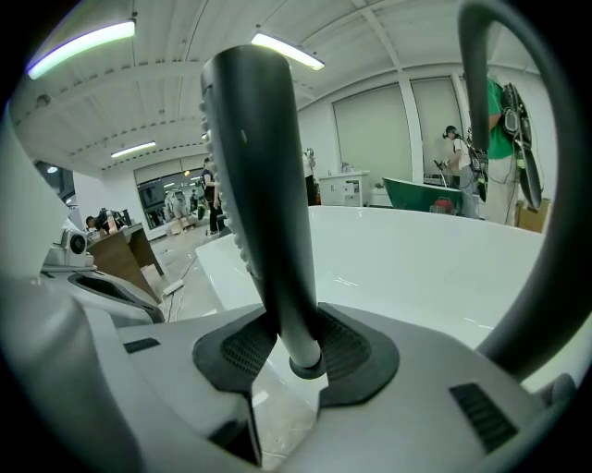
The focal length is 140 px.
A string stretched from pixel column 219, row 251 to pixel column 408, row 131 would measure 3.33 meters.
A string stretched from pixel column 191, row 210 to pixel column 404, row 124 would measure 6.39 meters.
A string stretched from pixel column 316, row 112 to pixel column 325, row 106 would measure 0.27 meters.
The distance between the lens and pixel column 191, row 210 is 4.25 meters.
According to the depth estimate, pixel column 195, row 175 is 4.21 meters from the camera.
